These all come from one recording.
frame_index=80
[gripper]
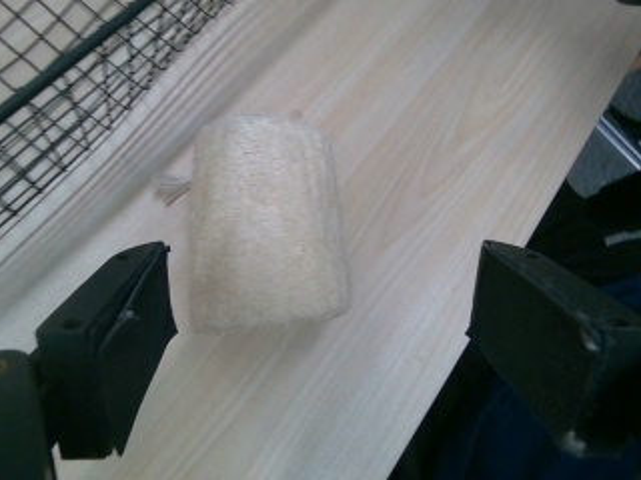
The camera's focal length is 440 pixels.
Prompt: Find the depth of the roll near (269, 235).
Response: The estimated depth of the roll near (269, 235) from the camera is 14.6cm.

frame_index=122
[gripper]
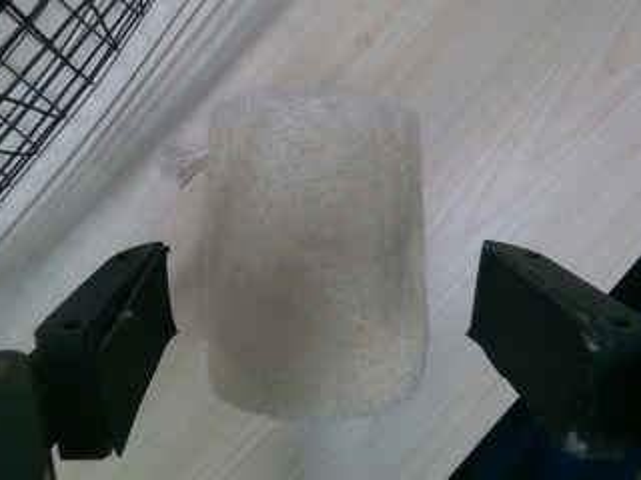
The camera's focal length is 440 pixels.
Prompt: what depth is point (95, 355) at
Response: The depth at point (95, 355) is 6.2cm.

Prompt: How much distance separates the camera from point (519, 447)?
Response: The photo places point (519, 447) at a depth of 25.6cm.

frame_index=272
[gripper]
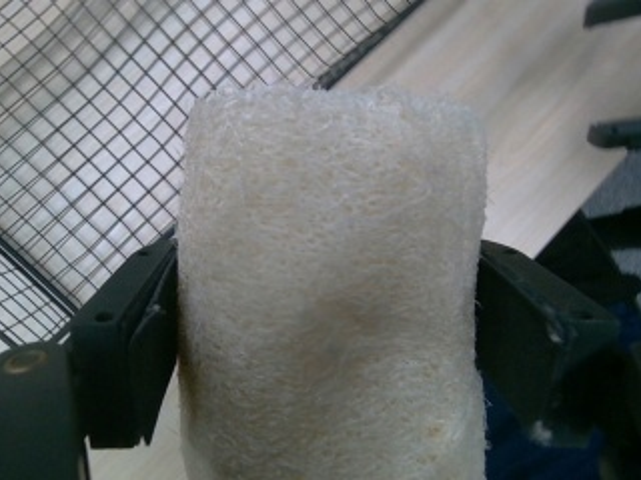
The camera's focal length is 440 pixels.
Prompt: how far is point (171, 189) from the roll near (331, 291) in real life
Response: The distance from the roll near (331, 291) to point (171, 189) is 22.5cm.

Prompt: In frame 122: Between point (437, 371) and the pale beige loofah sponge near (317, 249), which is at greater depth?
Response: In terms of distance to the camera, between point (437, 371) and the pale beige loofah sponge near (317, 249) the larger belongs to point (437, 371).

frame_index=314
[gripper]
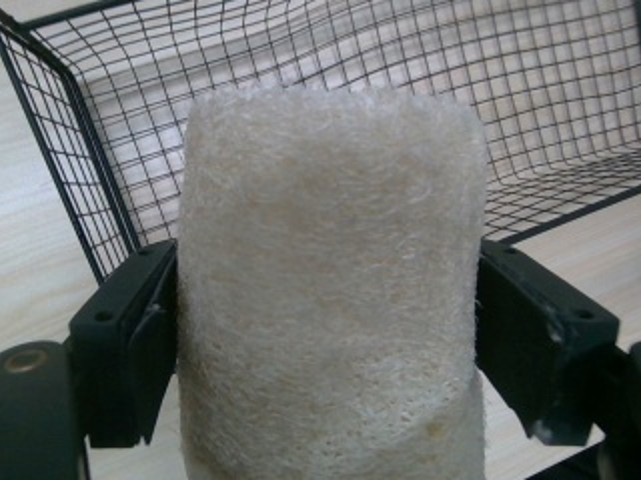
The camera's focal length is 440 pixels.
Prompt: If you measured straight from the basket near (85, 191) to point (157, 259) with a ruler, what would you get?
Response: The real-world distance between the basket near (85, 191) and point (157, 259) is approximately 17.3cm.

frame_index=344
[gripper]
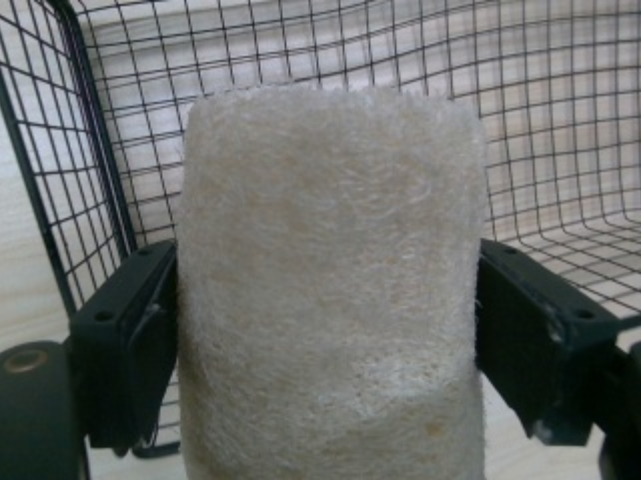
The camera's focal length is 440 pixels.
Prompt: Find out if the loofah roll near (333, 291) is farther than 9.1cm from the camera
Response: No

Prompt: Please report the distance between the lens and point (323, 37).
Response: Measured from the camera, point (323, 37) is 19.2cm away.

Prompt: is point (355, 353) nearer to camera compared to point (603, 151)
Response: Yes

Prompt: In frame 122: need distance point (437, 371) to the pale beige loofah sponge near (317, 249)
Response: As the crow flies, point (437, 371) to the pale beige loofah sponge near (317, 249) is 11.1cm.

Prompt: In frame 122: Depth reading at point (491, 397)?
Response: From where the picture was taken, point (491, 397) is about 19.3cm away.

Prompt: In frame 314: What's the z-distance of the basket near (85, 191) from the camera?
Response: Relative to the camera, the basket near (85, 191) sits at a depth of 22.5cm.

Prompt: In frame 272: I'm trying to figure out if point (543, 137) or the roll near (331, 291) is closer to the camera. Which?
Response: In the comparison between point (543, 137) and the roll near (331, 291), the closer to the camera is the roll near (331, 291).

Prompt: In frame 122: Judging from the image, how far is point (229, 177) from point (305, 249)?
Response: The Euclidean distance from point (229, 177) to point (305, 249) measures 2.5cm.

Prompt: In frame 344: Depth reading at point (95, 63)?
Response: Along the camera's viewing axis, point (95, 63) is 16.7cm out.

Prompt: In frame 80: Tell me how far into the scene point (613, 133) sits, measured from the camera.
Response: Relative to the camera, point (613, 133) sits at a depth of 116.2cm.

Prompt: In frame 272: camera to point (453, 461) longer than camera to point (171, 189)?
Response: No

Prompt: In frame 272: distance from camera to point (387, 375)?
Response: Point (387, 375) sits 7.3cm from the camera.

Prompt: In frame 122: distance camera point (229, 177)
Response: The estimated depth of point (229, 177) from the camera is 10.1cm.

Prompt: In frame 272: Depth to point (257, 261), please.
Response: Seen from the camera, point (257, 261) lies at a depth of 6.9cm.

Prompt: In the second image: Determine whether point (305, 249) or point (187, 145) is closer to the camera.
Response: Between point (187, 145) and point (305, 249), the nearer to the camera turns out to be point (305, 249).

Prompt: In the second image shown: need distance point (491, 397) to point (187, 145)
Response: Point (187, 145) lies at a distance from point (491, 397) of about 16.2cm.

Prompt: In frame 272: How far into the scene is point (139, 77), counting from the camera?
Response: The distance from the camera to point (139, 77) is 26.1cm.

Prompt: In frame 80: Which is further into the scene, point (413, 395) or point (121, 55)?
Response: Measured from the camera, the farther of point (413, 395) and point (121, 55) is point (413, 395).

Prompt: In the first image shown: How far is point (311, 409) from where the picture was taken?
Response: The range from the camera to point (311, 409) is 20.5cm.

